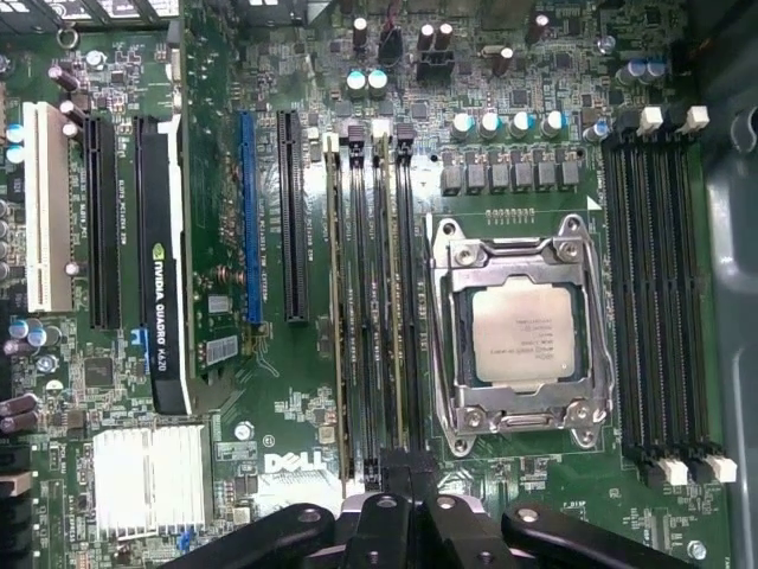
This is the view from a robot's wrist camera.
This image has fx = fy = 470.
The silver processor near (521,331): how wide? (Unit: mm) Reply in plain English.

Measured across, the silver processor near (521,331) comes to 43mm.

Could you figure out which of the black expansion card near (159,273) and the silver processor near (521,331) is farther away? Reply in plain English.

Comparing the black expansion card near (159,273) with the silver processor near (521,331), the object at greater depth is the silver processor.

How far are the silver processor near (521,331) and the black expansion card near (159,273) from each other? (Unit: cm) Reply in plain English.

The silver processor near (521,331) and the black expansion card near (159,273) are 14.1cm apart.

